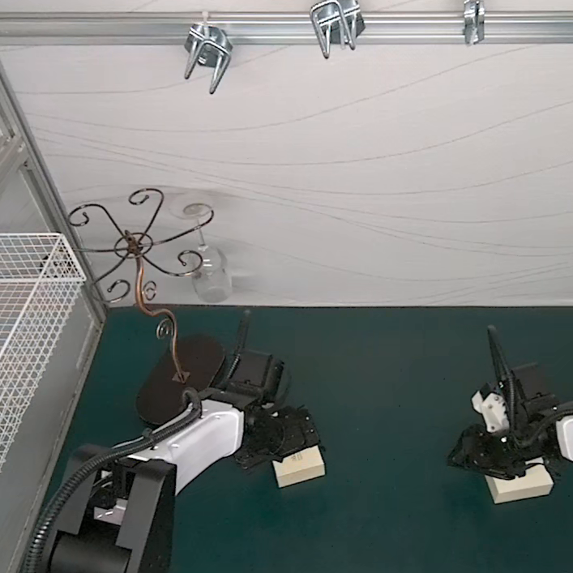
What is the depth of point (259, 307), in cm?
126.9
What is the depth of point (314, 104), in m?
0.932
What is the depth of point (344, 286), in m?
1.223
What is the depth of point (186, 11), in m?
0.812
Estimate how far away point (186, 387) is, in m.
1.102
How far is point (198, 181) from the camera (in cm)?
104.6
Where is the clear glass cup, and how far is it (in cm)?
(213, 281), 101.5 cm
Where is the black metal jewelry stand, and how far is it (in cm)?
(135, 244), 88.4 cm
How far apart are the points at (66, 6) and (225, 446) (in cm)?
66.0
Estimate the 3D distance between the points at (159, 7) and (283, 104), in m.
0.209
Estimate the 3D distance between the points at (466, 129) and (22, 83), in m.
0.694
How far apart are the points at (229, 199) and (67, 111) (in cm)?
28.0
